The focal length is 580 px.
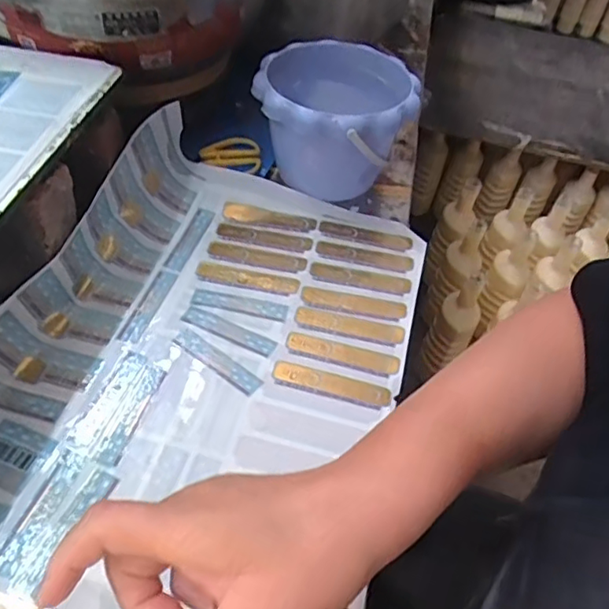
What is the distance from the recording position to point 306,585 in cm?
22.6

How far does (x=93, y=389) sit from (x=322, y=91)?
0.401 metres

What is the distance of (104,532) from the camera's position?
0.241m

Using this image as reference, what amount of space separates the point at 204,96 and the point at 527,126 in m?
1.044

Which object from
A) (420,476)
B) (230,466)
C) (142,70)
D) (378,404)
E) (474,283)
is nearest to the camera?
(420,476)

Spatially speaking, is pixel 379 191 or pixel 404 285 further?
pixel 379 191

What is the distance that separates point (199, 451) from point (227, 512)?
0.581 ft

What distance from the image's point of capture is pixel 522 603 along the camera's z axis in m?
0.236

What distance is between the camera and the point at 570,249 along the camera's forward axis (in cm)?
105.0

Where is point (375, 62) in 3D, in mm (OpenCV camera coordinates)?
(71, -242, 582)

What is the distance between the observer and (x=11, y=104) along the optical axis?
1.449 ft

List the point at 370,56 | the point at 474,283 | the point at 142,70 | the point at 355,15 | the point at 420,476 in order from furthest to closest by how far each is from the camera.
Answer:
the point at 474,283 → the point at 355,15 → the point at 370,56 → the point at 142,70 → the point at 420,476

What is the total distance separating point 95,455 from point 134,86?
338mm

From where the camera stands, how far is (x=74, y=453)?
401 mm

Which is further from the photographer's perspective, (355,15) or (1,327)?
(355,15)

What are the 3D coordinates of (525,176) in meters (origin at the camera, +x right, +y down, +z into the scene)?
(0.512, -0.297, 1.351)

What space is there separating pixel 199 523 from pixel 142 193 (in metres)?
0.370

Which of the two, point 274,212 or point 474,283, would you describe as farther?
point 474,283

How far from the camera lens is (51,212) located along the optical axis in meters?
0.422

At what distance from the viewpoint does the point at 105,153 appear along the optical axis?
0.477 meters

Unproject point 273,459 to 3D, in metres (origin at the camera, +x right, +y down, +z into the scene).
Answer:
(-0.022, 0.109, 0.410)

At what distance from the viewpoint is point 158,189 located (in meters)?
0.559

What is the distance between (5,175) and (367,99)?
0.377 m
